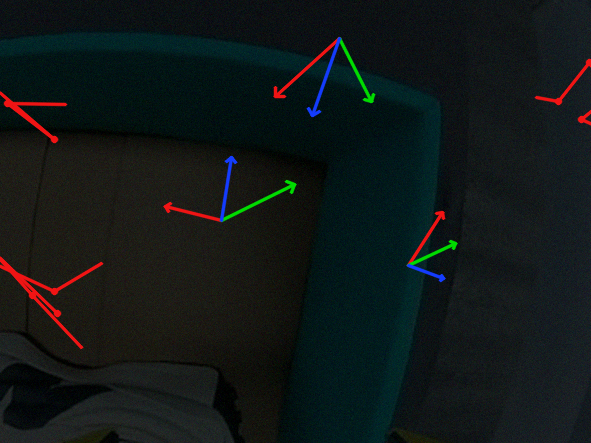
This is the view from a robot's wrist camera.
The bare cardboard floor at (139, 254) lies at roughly 23.9 cm from the camera.
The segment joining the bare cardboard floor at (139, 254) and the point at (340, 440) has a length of 17.7 cm.
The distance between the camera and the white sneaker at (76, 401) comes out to 16.1 cm.
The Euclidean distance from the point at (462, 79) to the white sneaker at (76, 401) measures 40.4 cm.
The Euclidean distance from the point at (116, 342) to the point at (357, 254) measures 17.8 cm.
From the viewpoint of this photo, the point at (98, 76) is 14.2 cm away.
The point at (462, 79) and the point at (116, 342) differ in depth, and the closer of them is the point at (116, 342).
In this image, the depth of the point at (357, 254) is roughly 19.1 cm.
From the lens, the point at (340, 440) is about 15.7 cm away.
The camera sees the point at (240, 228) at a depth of 25.6 cm.
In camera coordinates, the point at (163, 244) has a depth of 24.4 cm.
